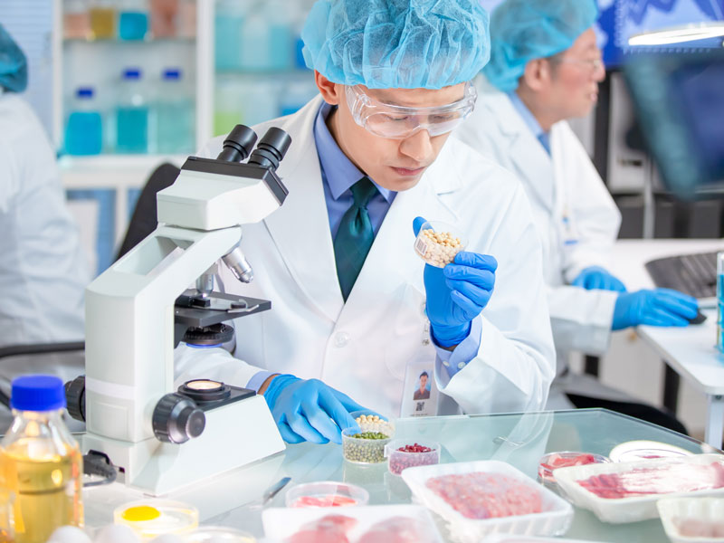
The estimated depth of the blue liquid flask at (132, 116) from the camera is three hundred thirteen centimetres.
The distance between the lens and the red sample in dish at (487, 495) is one hundred seventeen centimetres.
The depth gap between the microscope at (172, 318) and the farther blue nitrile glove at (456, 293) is twenty-three centimetres.
